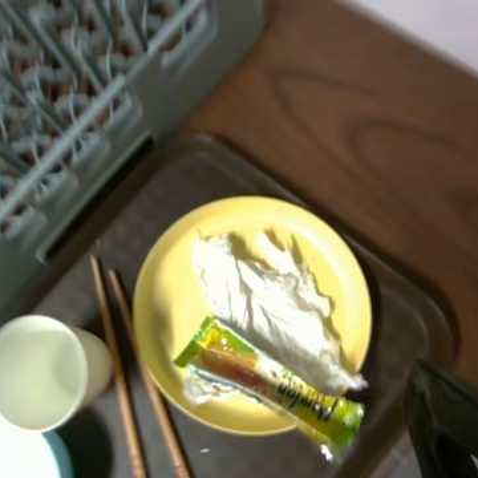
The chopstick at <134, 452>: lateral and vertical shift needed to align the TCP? 1.7 in to the left, then 9.0 in down
